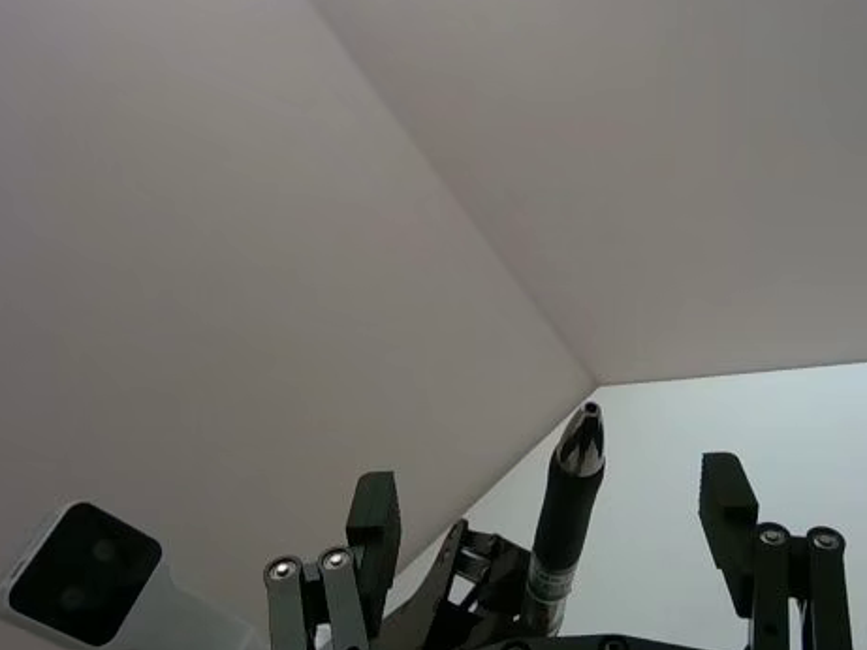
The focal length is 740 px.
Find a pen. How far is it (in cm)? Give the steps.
Pixel: (567, 519)
Endpoints: (540, 513), (588, 523)
Size in the image = √((588 − 540)² + (523 − 513)²) = 49 px
Real size ≈ 1.1 cm
Depth = focal length × real size / size in the image = 740 × 1.1 / 49 = 16.6 cm
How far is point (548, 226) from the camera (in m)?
0.811
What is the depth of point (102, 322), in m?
0.695
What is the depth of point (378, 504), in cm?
16.2
